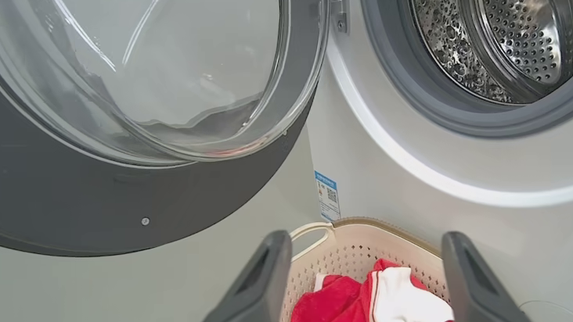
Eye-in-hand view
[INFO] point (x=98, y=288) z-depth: 72.0 cm
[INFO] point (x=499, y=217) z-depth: 41.1 cm
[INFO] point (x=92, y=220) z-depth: 32.8 cm
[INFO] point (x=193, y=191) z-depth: 38.7 cm
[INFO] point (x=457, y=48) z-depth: 44.0 cm
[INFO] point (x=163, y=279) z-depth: 72.1 cm
